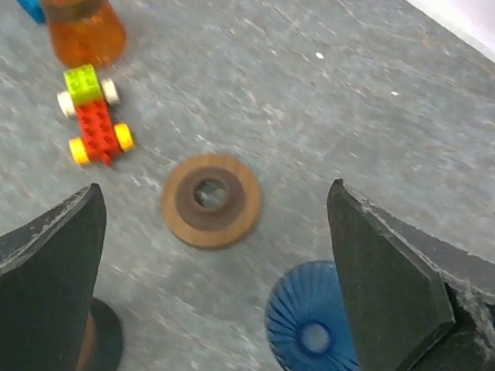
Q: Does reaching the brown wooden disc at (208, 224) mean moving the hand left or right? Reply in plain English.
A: To line up with the brown wooden disc at (208, 224), the gripper must shift left.
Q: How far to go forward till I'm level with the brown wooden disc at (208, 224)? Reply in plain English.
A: The forward offset of the brown wooden disc at (208, 224) from the gripper's fingertips along the tool axis is 6.1 inches.
